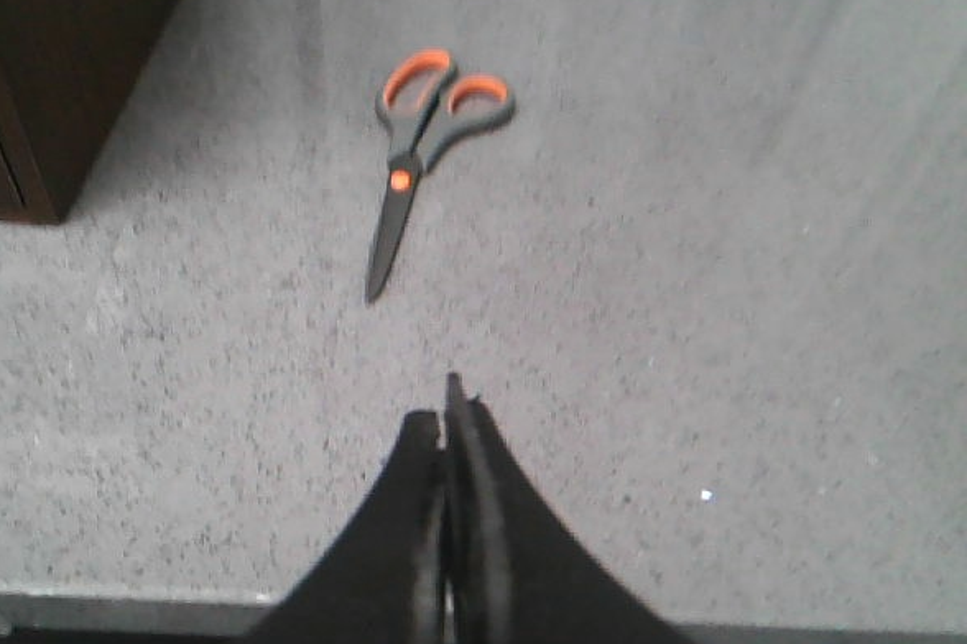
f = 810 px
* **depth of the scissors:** 0.466 metres
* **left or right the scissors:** Left
